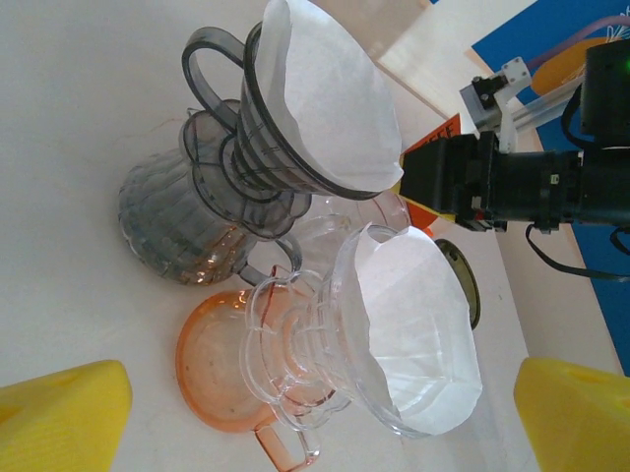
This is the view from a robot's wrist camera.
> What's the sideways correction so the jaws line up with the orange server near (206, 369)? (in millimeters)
left by 84
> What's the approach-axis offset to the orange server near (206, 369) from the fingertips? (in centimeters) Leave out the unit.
14.5
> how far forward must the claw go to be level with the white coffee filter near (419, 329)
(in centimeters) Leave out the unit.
11.2
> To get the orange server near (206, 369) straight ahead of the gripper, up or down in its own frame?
down
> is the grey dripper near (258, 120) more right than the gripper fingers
no
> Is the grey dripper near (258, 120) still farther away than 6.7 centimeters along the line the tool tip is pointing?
yes
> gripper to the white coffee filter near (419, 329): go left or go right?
right
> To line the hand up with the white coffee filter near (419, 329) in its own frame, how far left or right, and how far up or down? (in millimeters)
right by 59 / down by 76
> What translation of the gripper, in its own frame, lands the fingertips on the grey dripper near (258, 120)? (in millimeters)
left by 28 / up by 44 / forward by 106
